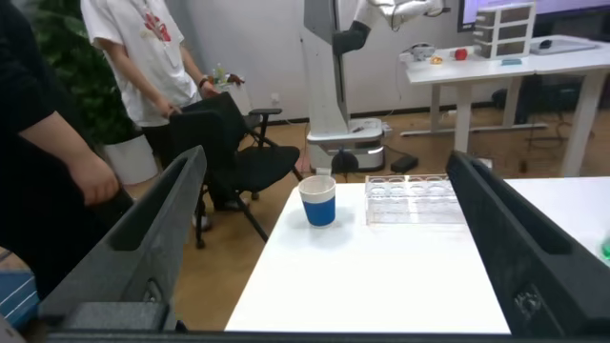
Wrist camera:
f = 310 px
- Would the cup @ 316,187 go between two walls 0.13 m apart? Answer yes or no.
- Yes.
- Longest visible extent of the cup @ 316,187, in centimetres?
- It's about 10.7 cm long.
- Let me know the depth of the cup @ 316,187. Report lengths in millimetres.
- Depth: 659 mm.
